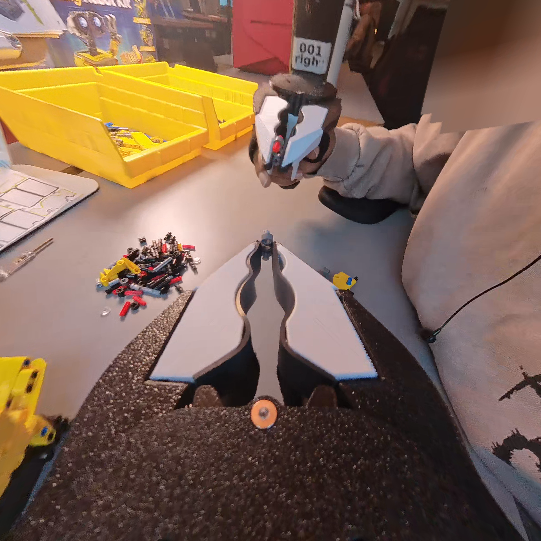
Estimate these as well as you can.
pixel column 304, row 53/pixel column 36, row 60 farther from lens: pixel column 36, row 60
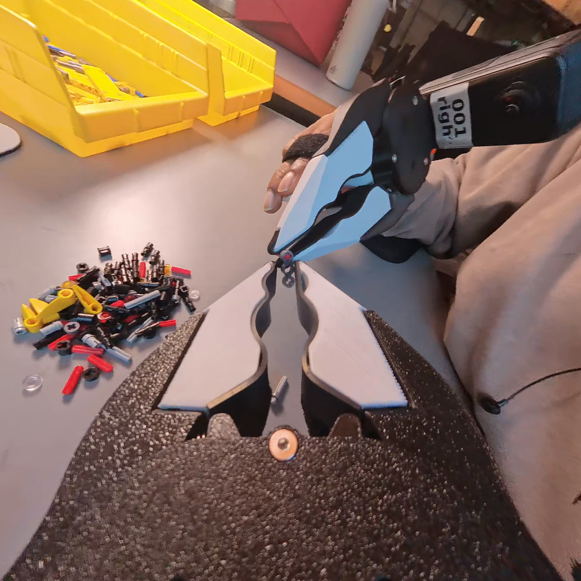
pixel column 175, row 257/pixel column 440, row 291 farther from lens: pixel column 440, row 291
